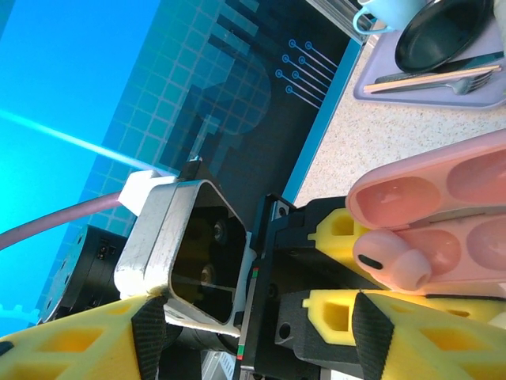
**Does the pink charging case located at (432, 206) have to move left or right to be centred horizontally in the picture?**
Left

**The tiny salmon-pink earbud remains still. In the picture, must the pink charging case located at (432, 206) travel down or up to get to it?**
Down

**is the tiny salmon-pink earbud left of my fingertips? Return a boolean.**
False

